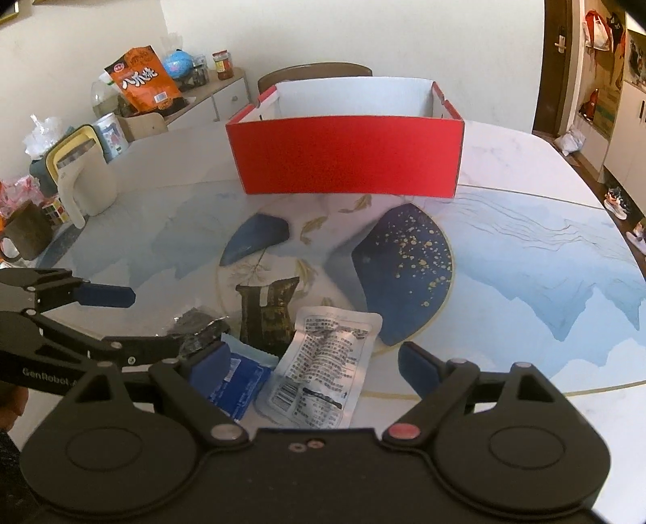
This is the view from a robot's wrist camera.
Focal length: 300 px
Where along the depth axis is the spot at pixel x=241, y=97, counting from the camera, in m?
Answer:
1.113 metres
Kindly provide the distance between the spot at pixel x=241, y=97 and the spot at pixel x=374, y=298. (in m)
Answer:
1.220 metres
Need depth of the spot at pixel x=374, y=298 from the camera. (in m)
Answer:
0.264 metres
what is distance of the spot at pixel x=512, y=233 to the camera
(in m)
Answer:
0.298 metres
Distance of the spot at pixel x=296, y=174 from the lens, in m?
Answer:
0.365 metres
